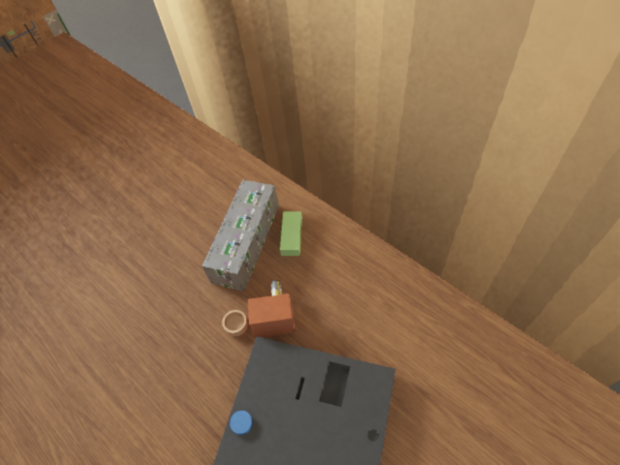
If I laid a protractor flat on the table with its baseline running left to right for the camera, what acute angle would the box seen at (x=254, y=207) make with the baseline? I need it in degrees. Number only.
74
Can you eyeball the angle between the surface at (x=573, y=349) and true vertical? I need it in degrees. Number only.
0
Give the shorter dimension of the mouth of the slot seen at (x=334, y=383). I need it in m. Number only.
0.03
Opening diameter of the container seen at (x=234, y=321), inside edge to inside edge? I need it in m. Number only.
0.03
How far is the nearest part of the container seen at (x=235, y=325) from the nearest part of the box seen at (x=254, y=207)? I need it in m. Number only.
0.04
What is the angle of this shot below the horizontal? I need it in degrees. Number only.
56
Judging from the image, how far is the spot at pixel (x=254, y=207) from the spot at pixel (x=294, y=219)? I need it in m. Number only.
0.08
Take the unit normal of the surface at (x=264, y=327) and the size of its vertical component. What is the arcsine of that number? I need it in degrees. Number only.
0
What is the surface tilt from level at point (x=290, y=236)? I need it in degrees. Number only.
0
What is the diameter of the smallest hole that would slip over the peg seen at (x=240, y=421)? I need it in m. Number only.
0.03
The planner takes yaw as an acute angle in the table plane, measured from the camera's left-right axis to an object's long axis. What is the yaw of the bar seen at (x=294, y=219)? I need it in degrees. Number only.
88
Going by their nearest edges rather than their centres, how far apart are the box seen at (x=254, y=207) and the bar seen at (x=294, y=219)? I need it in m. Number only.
0.02
